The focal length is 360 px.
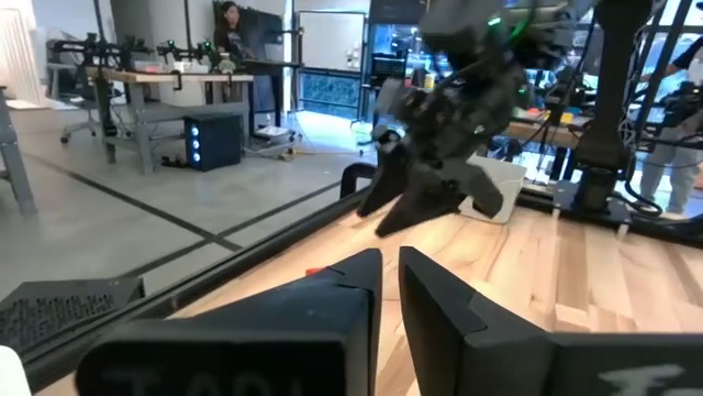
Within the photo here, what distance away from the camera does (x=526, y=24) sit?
12.20 inches

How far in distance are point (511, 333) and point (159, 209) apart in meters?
2.799

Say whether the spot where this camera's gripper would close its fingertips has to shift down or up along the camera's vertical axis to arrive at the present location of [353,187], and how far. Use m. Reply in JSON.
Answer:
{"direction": "up", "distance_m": 0.049}

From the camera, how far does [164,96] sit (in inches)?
132.79

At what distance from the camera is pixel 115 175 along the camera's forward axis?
304.0 centimetres

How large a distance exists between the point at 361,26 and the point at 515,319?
15.826ft

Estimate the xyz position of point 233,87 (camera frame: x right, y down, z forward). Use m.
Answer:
(-1.283, -1.206, 3.736)

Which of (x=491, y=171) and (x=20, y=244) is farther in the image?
(x=20, y=244)

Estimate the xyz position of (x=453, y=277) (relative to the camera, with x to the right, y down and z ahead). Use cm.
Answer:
(2.3, 1.7, 8.2)

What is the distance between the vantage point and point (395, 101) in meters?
0.302

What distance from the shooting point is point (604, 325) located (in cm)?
38.0

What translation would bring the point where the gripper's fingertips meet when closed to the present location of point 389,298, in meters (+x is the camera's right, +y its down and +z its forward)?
(0.028, 0.087, 0.283)

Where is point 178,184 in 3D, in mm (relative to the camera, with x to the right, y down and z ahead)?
(-1480, -150, 2968)

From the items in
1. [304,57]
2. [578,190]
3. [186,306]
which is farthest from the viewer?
[304,57]

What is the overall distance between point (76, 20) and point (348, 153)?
117.79 inches

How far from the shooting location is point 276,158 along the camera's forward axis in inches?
151.55

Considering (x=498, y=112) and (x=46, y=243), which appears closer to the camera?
(x=498, y=112)

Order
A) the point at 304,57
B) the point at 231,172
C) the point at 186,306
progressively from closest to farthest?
1. the point at 186,306
2. the point at 231,172
3. the point at 304,57

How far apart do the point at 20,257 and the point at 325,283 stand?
2463mm

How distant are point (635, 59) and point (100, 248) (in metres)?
2.378

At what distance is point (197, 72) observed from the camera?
10.853ft

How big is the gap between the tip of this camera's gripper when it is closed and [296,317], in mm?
56

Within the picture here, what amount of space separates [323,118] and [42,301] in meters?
4.409

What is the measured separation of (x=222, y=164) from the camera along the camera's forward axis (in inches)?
135.33

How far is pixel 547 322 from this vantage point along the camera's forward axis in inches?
14.81

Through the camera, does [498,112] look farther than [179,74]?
No

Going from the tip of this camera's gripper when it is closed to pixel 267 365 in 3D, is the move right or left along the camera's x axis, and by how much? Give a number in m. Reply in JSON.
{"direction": "left", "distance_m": 0.019}
